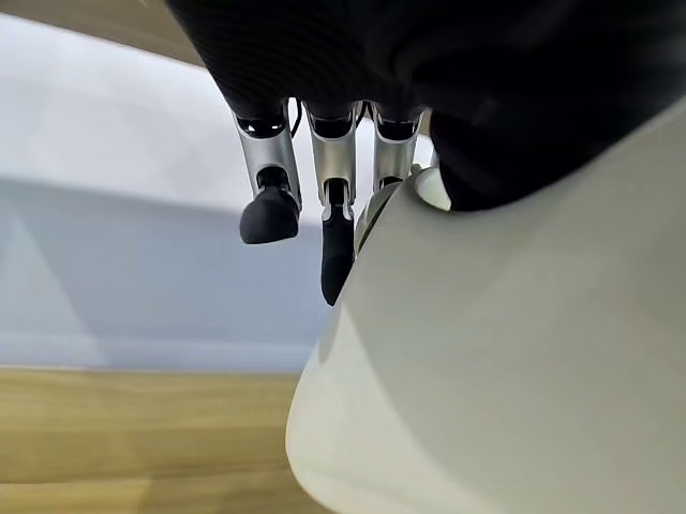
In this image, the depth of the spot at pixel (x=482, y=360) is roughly 6.4 cm.
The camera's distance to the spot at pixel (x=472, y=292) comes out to 6.6 cm.
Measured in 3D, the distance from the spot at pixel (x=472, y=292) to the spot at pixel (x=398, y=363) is 2.4 cm.
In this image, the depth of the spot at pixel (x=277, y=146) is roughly 12.1 cm.
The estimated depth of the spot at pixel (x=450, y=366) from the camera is 6.8 cm.
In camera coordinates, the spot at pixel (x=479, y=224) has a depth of 6.6 cm.
